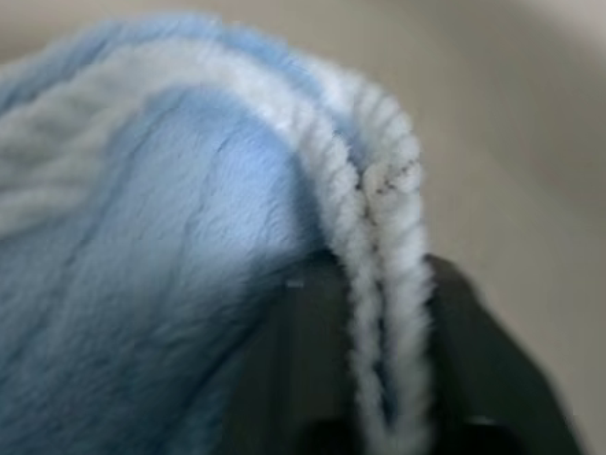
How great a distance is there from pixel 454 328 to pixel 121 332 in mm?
44

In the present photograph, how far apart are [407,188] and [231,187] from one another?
27mm

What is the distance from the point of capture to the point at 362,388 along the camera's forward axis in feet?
0.21

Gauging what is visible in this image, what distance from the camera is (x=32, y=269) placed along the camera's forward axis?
0.231 feet

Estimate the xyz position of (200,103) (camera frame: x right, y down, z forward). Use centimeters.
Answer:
(-1.6, -2.0, 8.5)

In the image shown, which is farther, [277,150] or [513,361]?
[277,150]

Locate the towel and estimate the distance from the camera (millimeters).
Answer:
(384,302), 71 millimeters

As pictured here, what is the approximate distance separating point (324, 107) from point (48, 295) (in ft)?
0.17

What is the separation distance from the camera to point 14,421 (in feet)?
0.22

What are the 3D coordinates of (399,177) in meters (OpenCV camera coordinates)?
(0.015, -0.008, 0.085)

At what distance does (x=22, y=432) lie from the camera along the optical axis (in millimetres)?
68

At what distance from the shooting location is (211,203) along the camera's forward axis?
83mm

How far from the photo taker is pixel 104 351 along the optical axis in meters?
0.07

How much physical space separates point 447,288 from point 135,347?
1.69 inches

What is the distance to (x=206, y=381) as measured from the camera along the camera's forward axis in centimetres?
7.5

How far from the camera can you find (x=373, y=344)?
0.222ft
